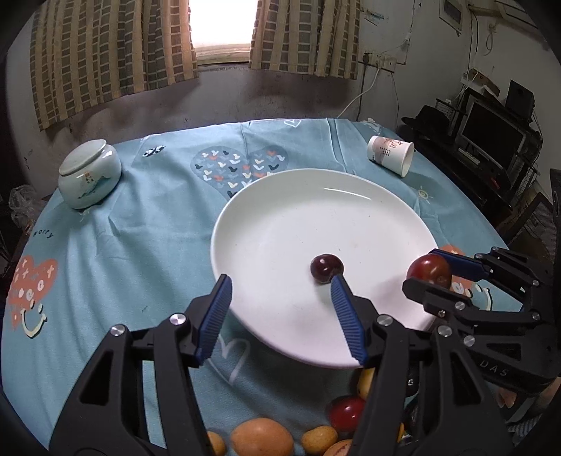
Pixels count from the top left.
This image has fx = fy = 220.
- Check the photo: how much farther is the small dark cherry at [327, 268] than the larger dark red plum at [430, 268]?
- 63 millimeters
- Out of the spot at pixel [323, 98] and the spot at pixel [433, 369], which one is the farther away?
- the spot at pixel [323, 98]
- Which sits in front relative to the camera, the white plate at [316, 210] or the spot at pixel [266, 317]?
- the spot at pixel [266, 317]
